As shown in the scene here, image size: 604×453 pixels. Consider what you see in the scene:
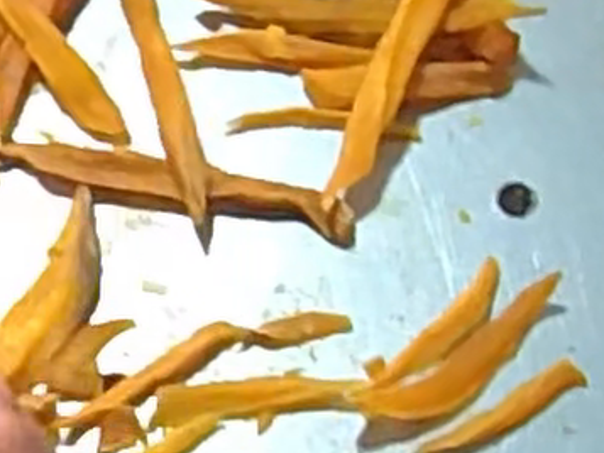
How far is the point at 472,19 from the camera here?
1.562ft

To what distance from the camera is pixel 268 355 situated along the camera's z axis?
435mm

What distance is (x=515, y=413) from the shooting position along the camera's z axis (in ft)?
1.406

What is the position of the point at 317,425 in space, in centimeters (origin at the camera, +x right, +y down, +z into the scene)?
(0.5, 7.1, 42.3)

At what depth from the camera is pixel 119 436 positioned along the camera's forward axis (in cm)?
41.7

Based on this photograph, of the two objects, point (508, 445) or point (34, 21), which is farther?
point (34, 21)

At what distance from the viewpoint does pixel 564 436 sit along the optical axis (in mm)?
427

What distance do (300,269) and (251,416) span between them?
62 mm

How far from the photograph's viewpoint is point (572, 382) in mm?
436

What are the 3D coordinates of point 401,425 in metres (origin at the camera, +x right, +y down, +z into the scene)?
(0.036, 0.071, 0.422)

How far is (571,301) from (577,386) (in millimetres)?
34

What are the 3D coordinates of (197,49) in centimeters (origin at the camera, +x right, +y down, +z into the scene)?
(-4.2, -7.0, 48.1)

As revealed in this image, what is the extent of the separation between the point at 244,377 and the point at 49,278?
0.079 meters

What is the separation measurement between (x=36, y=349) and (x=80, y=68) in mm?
114

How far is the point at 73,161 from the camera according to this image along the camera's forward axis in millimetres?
449

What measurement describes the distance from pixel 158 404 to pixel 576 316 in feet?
0.521

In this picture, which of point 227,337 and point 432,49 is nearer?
point 227,337

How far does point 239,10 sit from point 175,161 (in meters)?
0.077

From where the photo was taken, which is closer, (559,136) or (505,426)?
(505,426)

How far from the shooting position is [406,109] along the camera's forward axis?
0.478 meters

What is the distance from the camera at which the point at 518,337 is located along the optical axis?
0.436 metres
